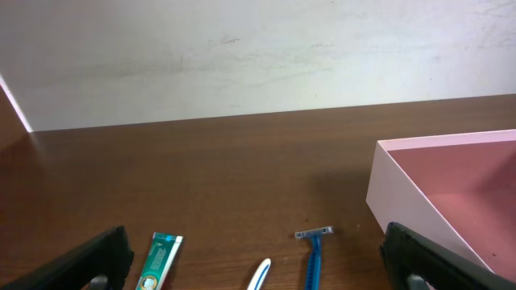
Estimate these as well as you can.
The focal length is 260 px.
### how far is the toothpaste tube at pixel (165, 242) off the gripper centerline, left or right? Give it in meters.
Left: 0.106 m.

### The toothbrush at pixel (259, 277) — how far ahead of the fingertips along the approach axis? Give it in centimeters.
Approx. 10.1 cm.

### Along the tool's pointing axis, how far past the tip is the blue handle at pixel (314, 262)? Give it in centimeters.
Approx. 11.6 cm.

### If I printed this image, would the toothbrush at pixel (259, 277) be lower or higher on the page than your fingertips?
Lower.

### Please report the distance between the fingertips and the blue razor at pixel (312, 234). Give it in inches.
Approx. 8.7 in.

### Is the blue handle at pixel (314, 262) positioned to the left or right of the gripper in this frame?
Right.

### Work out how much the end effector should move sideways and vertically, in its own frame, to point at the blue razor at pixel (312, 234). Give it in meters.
Right: 0.061 m, down: 0.149 m.

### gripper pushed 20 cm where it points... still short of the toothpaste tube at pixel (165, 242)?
No.

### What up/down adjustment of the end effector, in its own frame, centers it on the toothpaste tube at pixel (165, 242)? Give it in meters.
Down: 0.159 m.

